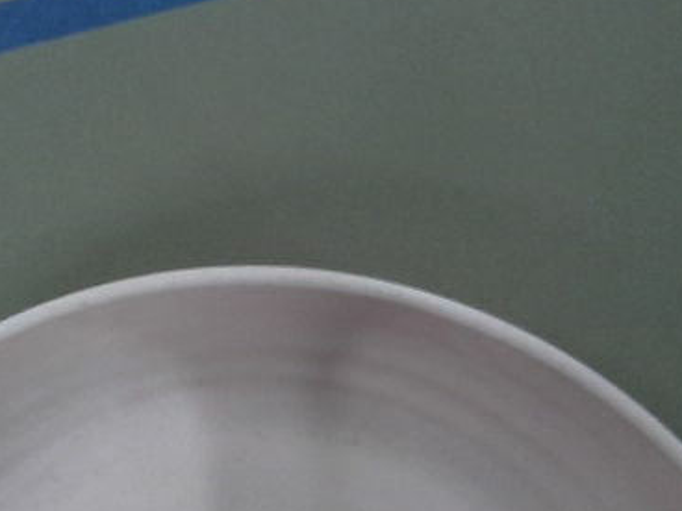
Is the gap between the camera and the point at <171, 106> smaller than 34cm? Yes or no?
yes
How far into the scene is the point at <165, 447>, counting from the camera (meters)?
0.17m
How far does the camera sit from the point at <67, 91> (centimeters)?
19cm
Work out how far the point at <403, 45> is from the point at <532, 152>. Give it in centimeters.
4cm
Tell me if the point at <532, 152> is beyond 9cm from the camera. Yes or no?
yes
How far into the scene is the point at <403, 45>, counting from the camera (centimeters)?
19cm
